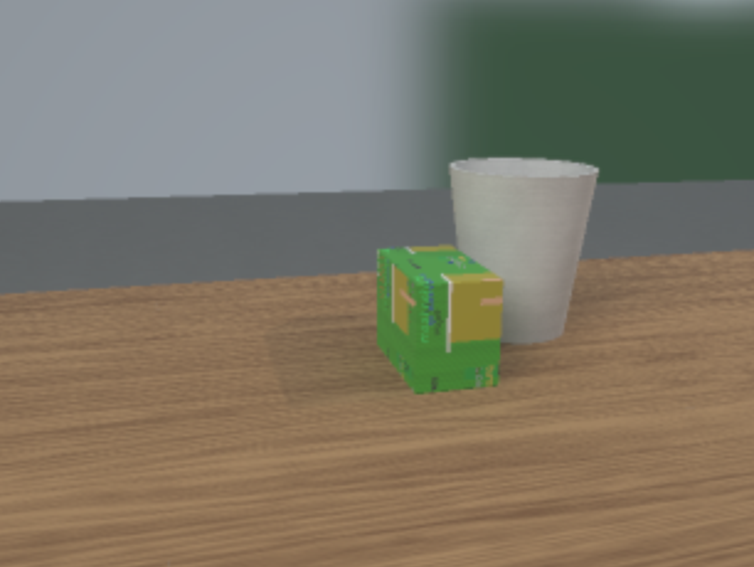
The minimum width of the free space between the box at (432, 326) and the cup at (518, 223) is 0.01 metres.
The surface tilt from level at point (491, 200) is 82°.
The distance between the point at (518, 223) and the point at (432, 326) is 0.10 metres.
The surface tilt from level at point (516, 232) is 82°.
